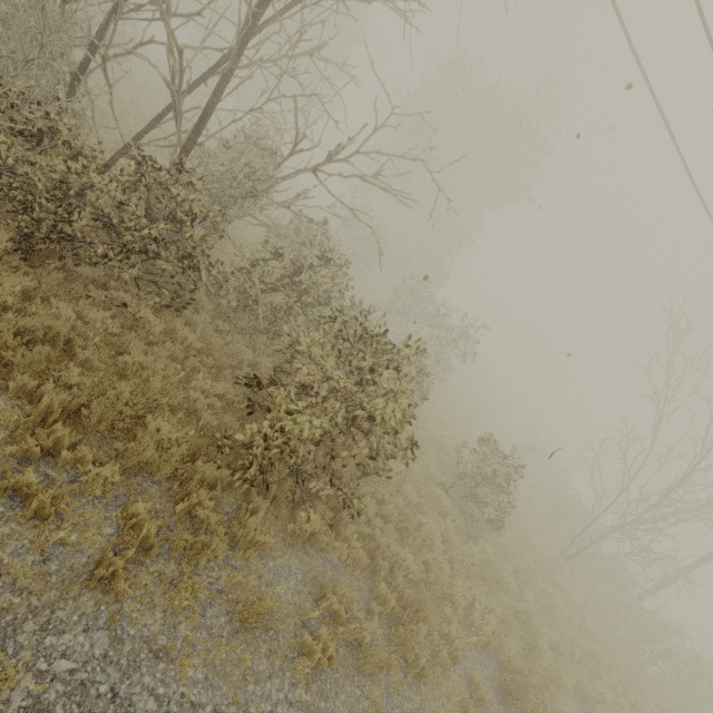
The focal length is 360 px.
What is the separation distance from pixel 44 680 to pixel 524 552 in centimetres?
1233

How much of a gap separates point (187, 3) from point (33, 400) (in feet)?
110

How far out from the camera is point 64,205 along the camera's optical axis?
536 centimetres

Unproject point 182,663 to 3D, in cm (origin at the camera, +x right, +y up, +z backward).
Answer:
(-169, -297, -346)

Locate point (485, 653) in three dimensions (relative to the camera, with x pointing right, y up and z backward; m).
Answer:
(2.53, -5.83, -7.00)

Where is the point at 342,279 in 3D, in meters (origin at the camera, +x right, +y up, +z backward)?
(-0.37, 2.05, -9.45)

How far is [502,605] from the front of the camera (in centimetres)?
814

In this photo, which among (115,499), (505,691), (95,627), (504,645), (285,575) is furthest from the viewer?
(504,645)

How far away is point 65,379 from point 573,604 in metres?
15.2

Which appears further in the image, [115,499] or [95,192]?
[95,192]

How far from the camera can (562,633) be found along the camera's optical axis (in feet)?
31.3

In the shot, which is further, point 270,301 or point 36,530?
point 270,301

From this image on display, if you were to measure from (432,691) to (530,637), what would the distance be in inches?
178

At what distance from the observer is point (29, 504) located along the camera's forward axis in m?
3.46

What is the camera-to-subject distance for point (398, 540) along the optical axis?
7.10 m

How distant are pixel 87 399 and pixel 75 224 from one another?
269 centimetres

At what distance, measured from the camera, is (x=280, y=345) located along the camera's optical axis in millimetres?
5547

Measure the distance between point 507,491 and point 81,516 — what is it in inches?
390

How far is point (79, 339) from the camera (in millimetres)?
5105

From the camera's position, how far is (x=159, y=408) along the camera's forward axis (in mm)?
5367

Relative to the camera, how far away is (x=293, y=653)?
14.2 feet

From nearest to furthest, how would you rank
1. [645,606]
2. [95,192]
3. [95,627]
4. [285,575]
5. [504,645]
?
[95,627] < [285,575] < [95,192] < [504,645] < [645,606]

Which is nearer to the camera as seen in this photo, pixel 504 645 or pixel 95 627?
pixel 95 627
